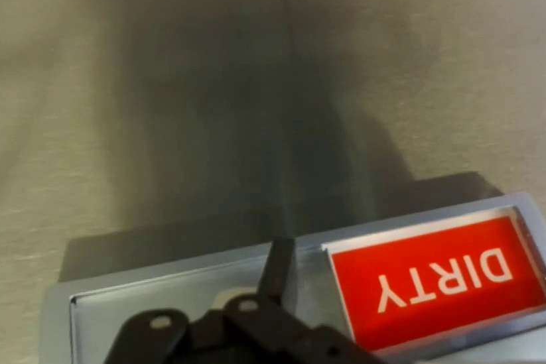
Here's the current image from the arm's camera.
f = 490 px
Question: The red panel reading DIRTY at (x=430, y=282) less wide than 0.8 inches? Return a boolean.
Answer: False

Question: What's the distance to the red panel reading DIRTY at (x=430, y=282) from the camera position?
Answer: About 6.9 inches.

